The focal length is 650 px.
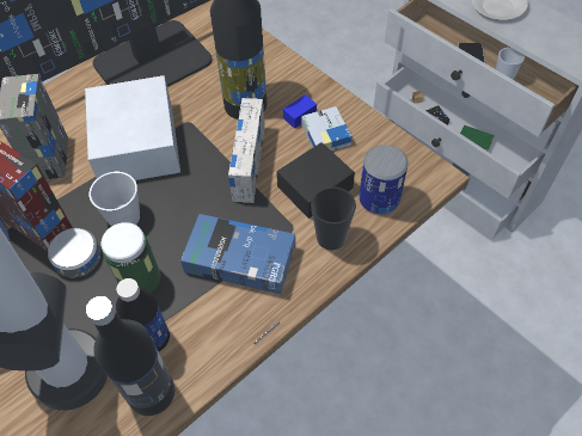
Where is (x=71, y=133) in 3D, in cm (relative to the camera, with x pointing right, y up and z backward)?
(-44.1, 17.1, -129.2)

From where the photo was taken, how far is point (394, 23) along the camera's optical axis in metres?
1.887

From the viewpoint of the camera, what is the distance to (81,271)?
109.3cm

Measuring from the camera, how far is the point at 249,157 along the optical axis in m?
1.142

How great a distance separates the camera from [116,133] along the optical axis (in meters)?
1.179

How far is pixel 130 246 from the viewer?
0.986 meters

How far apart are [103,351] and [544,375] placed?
5.120 ft

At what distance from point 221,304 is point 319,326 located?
1.030m

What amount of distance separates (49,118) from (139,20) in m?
0.280

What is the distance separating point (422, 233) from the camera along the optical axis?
7.385 feet

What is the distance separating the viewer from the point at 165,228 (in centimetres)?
115.9

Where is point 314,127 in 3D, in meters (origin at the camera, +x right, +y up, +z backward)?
(0.045, 0.173, -1.249)

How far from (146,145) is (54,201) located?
0.193 metres

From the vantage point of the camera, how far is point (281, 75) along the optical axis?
1.366m

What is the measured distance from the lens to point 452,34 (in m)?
1.978

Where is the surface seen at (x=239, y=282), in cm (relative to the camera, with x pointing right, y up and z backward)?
(-8.6, -10.8, -108.4)
